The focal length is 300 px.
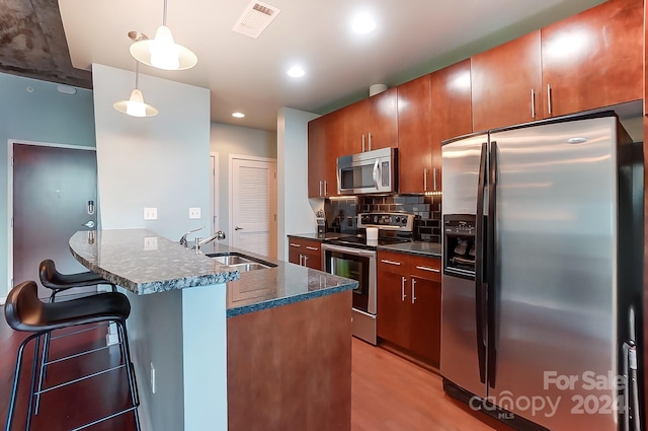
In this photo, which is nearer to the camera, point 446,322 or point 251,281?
point 251,281

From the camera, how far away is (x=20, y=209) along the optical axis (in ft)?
12.3

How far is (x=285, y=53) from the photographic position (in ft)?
8.24

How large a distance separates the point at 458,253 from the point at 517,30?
1.71m

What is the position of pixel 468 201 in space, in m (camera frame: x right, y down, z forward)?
(0.89, -0.09, 1.87)

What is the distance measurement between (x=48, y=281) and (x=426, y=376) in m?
2.57

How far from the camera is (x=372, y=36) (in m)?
2.26

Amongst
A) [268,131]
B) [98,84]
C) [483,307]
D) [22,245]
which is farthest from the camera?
[268,131]

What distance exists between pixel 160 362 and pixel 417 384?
174 centimetres

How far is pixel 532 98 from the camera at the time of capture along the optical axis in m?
1.92

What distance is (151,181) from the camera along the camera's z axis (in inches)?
117

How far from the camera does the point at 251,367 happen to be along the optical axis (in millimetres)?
1074

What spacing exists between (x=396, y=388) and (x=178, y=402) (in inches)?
64.1

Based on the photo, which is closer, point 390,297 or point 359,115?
point 390,297

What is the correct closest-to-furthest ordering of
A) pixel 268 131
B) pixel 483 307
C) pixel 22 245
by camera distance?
pixel 483 307 → pixel 22 245 → pixel 268 131

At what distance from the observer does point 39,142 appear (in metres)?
3.84

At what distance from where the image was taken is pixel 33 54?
3.12m

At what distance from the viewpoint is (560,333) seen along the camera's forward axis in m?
1.47

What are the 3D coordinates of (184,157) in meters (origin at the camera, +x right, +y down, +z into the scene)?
(-1.45, -0.60, 3.16)

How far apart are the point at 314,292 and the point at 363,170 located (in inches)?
86.4

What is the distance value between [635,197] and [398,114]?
179cm

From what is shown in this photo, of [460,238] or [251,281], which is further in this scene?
[460,238]

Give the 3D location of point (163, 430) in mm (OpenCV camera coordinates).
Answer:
(-610, 816, 1152)
